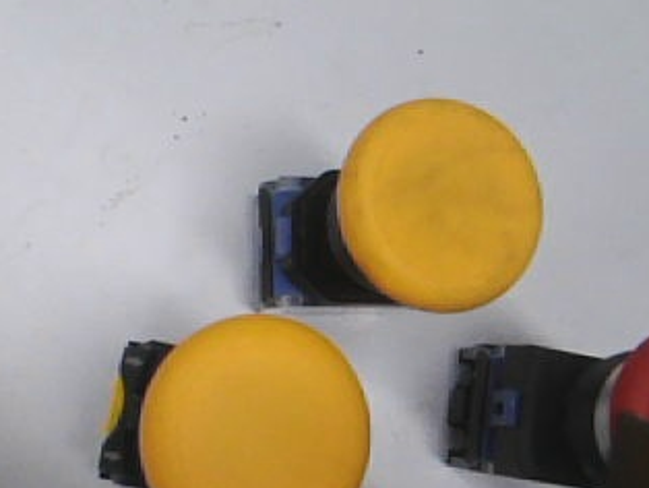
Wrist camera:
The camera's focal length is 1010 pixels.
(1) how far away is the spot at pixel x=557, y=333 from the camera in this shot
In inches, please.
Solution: 10.6
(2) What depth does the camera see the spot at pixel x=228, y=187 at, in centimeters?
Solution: 24.7
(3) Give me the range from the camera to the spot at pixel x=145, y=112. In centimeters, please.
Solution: 24.3
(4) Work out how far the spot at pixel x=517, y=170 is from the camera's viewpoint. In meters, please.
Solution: 0.187
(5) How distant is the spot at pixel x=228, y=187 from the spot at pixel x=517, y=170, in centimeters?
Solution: 8.4
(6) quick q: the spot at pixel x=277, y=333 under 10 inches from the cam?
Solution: Yes.
